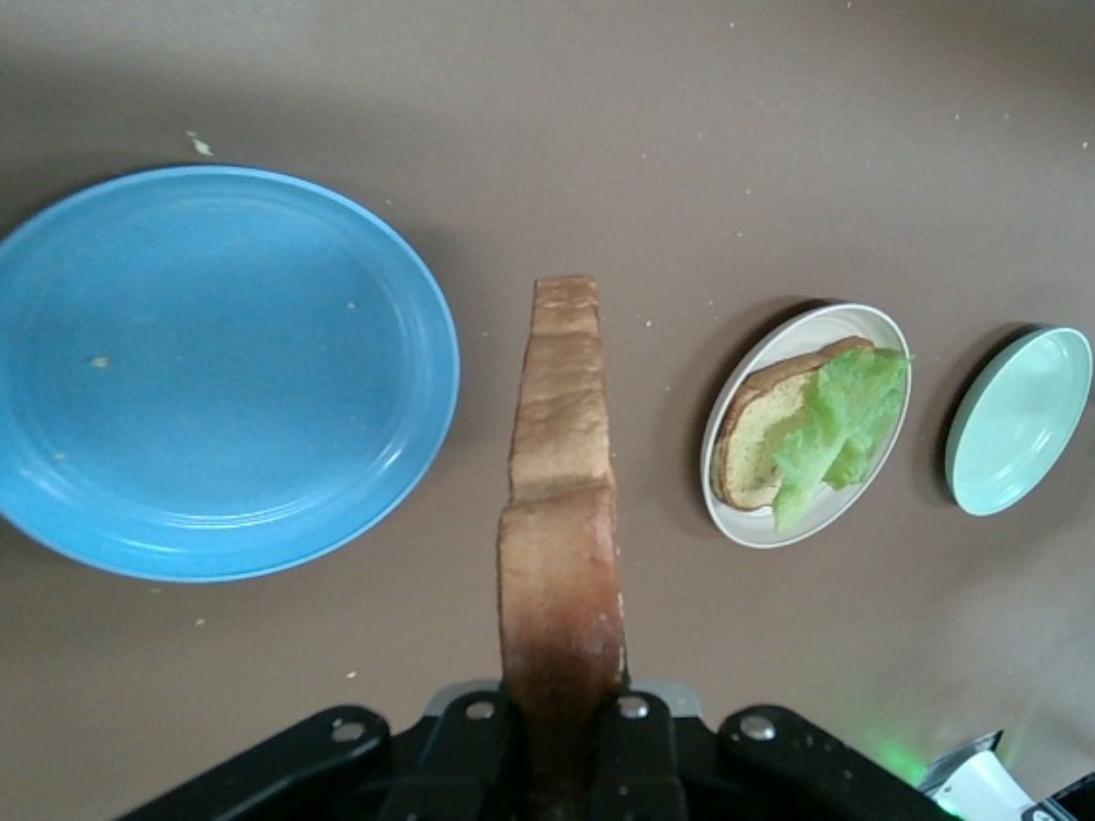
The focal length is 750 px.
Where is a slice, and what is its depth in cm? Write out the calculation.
Pixel: (764, 413)
Endpoints: (721, 498), (816, 351)
Size in pixels = sqrt((816 - 721)**2 + (498 - 351)**2) = 175 px
True size ~ 12.3 cm
Distance from the camera = focal length * true size / size in pixels = 750 * 12.3 / 175 = 52.7 cm
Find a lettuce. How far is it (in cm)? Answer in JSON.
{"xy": [854, 394], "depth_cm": 52.9}
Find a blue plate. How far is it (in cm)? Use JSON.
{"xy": [232, 359], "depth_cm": 33.6}
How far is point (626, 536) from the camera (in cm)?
52.1
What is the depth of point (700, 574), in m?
0.580
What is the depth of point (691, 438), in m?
0.514
